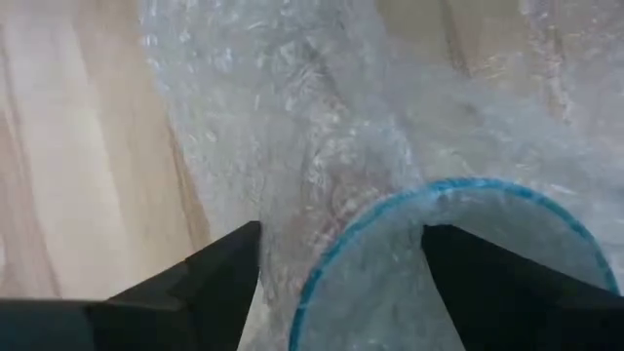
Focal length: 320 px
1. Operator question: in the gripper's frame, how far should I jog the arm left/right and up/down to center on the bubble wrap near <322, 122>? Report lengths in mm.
Go 6 mm left and 25 mm up.
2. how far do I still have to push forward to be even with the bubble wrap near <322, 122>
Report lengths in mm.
Looks like 66 mm.
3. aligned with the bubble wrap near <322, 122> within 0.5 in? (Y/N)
N
